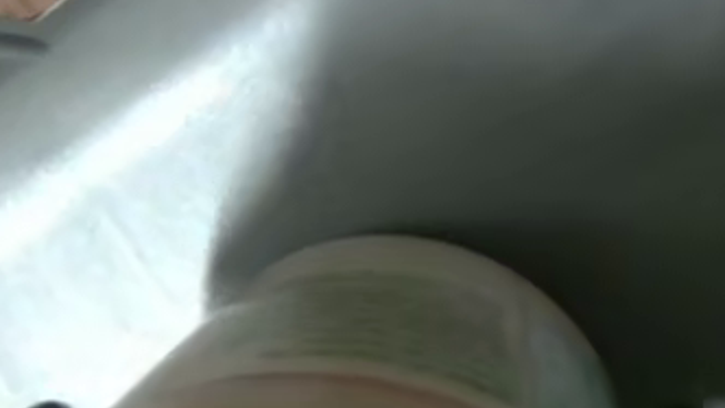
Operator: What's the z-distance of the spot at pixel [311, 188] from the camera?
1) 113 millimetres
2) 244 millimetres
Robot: 1
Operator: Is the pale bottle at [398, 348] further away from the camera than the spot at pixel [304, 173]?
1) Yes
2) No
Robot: 2
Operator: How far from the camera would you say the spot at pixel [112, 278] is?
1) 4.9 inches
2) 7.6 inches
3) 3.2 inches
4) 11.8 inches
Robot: 1
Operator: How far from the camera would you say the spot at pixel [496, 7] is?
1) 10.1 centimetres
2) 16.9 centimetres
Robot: 1
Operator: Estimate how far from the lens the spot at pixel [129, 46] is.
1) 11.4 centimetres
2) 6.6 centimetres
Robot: 1
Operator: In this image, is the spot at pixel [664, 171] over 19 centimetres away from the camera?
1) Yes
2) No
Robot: 2
